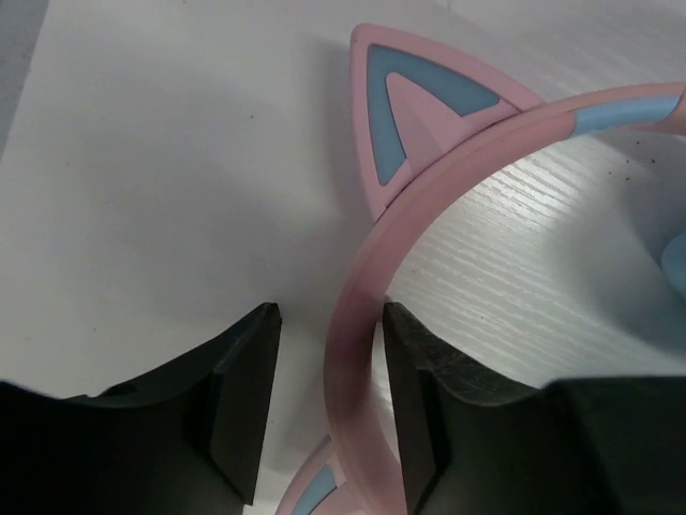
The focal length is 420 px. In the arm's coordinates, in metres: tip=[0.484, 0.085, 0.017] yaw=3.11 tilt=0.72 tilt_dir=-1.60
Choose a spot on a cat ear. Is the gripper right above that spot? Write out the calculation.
Cat ear: at (424, 96)
Spot straight below the gripper: (329, 309)
Offset right in the image ≈ 0.028 m
Offset up in the image ≈ 0.066 m
Image right, in the arm's axes = (cos(yaw), sin(yaw)) = (cos(3.11), sin(3.11)) = (-1.000, 0.032)
Image up, in the arm's axes = (-sin(yaw), cos(yaw)) = (-0.032, -1.000)
Move = offset right × image right + offset up × image up = 0.028 × (-1.000, 0.032) + 0.066 × (-0.032, -1.000) = (-0.030, -0.065) m
Target = tip + move = (0.484, 0.085) + (-0.030, -0.065) = (0.454, 0.020) m
Length of the move = √((-0.030)² + (-0.065)²) = 0.072 m
Lined up (within 0.02 m)? 0.072 ≥ 0.02, so no
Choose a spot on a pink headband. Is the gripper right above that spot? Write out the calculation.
Pink headband: at (442, 120)
Spot straight below the gripper: (329, 309)
Offset right in the image ≈ 0.032 m
Offset up in the image ≈ 0.060 m
Image right, in the arm's axes = (cos(yaw), sin(yaw)) = (cos(3.11), sin(3.11)) = (-1.000, 0.032)
Image up, in the arm's axes = (-sin(yaw), cos(yaw)) = (-0.032, -1.000)
Move = offset right × image right + offset up × image up = 0.032 × (-1.000, 0.032) + 0.060 × (-0.032, -1.000) = (-0.034, -0.059) m
Target = tip + move = (0.484, 0.085) + (-0.034, -0.059) = (0.450, 0.026) m
Length of the move = √((-0.034)² + (-0.059)²) = 0.068 m
Lined up (within 0.02 m)? 0.068 ≥ 0.02, so no
